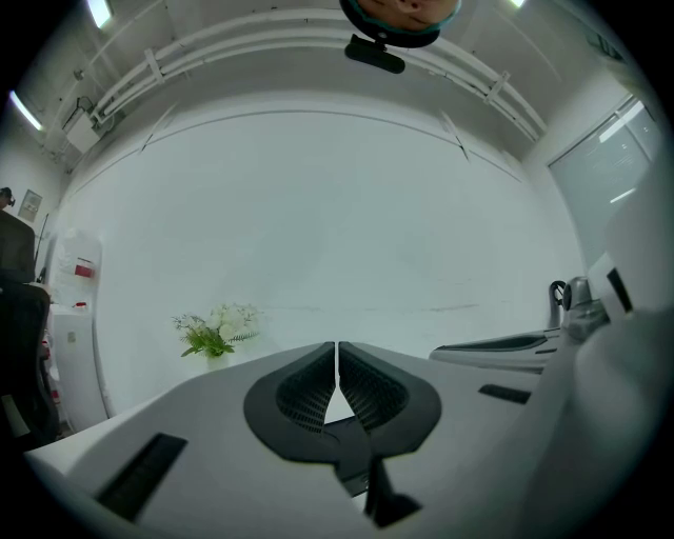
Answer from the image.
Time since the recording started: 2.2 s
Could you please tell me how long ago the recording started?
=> 2.2 seconds
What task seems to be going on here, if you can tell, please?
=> Unclear; the gripper appears empty
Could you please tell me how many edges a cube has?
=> A cube has twelve edges.
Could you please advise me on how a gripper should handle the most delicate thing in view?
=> Grip the flowers gently by their stems so that the petals aren't crushed.
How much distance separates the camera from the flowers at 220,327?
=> About 28.4 cm.
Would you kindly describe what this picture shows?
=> A fisheye view shows a dark two-fingered gripper over a pale surface in a white-walled room, with white blooms and greenery to the left and pipes along the ceiling.
